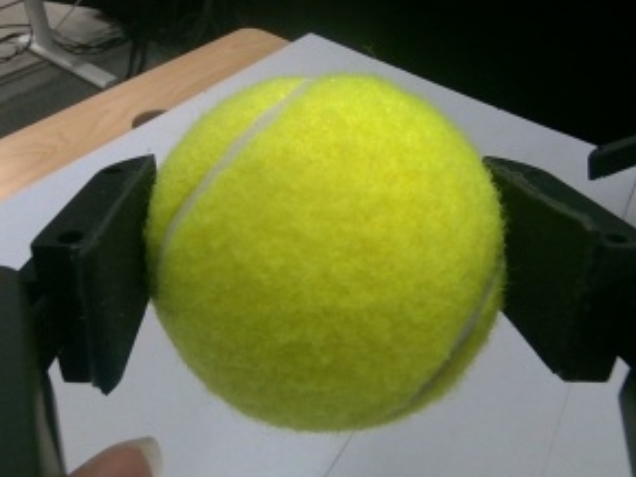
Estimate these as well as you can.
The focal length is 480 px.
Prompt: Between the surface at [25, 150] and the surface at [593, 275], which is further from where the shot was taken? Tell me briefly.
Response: The farther one is the surface at [25, 150].

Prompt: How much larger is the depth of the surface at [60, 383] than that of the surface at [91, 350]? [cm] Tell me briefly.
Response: Around 17 cm, I think.

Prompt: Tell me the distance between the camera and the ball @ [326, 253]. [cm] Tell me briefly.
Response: Its depth is about 7 cm.

